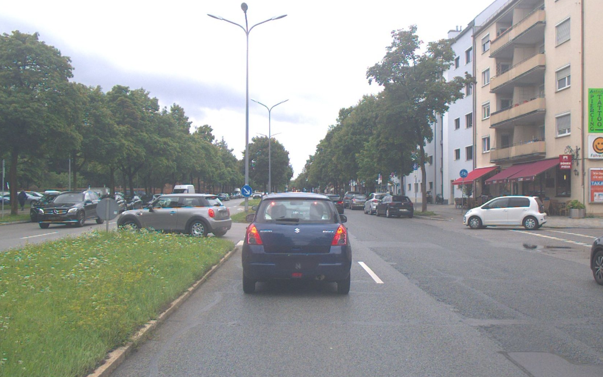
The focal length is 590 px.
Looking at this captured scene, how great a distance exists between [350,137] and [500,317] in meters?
56.8

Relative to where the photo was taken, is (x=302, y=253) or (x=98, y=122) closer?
(x=302, y=253)

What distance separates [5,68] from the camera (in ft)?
129

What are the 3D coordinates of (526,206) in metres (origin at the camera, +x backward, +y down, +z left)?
(-25.56, 0.76, -9.89)

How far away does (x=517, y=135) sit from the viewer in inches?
1681

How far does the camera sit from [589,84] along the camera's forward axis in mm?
32977

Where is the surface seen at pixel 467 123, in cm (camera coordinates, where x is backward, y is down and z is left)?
(-5530, -586, -1573)

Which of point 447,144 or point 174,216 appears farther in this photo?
point 447,144

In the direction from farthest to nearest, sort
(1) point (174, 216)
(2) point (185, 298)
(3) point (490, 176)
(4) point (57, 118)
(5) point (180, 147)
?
(5) point (180, 147), (3) point (490, 176), (4) point (57, 118), (1) point (174, 216), (2) point (185, 298)

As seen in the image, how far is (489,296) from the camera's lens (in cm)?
895

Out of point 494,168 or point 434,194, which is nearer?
point 494,168

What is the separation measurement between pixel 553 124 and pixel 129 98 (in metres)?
37.1

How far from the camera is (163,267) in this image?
9.31m

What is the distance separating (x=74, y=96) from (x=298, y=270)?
32.3 m

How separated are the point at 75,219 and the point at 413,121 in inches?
907

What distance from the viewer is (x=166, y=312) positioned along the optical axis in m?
6.99

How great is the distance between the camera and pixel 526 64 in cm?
4012

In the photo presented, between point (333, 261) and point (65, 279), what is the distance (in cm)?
399

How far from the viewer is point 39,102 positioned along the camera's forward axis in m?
35.4

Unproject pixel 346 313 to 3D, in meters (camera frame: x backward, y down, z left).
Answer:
(-7.55, 1.54, -0.58)

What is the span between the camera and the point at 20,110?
3423 centimetres

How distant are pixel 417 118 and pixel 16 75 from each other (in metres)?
24.7

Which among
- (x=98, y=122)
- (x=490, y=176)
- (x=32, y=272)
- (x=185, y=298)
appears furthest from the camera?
(x=490, y=176)
